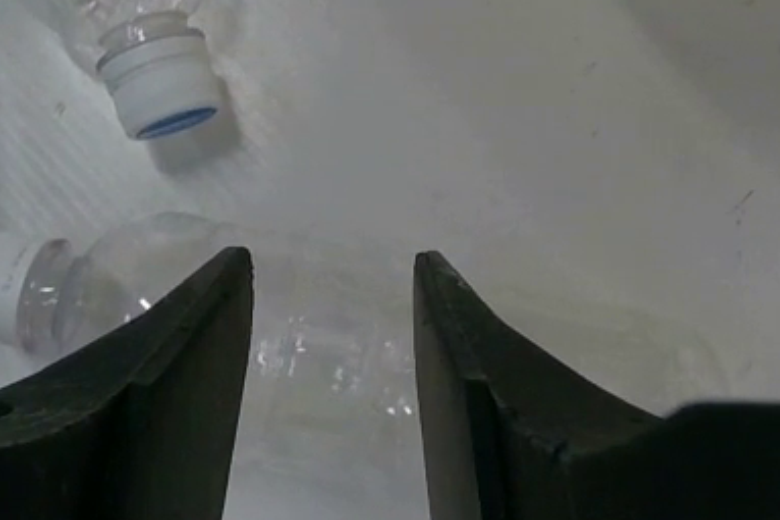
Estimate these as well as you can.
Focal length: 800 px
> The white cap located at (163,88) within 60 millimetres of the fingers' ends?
nope
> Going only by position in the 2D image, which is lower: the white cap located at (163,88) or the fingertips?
the fingertips
